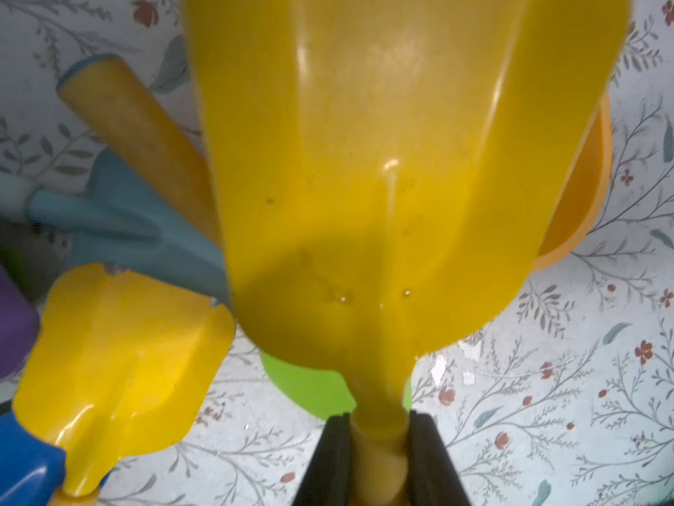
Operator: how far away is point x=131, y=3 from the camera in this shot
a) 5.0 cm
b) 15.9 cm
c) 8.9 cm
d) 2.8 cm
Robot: b
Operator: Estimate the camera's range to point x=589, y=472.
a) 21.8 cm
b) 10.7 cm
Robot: a
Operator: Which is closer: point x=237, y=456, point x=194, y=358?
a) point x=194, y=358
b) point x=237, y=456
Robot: a
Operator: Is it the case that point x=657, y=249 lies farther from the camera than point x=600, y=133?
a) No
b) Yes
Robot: b
